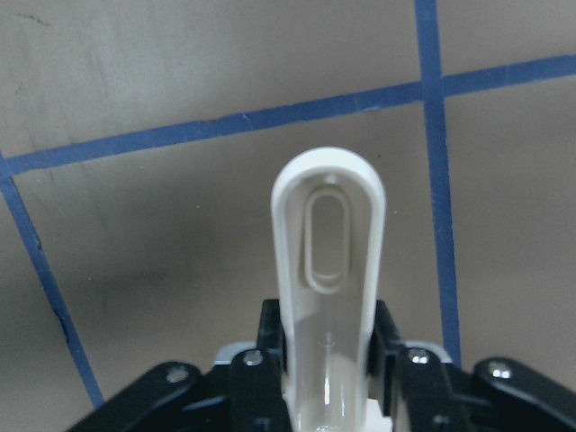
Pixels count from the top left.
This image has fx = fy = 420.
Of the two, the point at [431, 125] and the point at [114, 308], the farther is the point at [114, 308].
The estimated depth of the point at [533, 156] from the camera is 0.213 m.
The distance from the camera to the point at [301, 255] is 0.131 m.
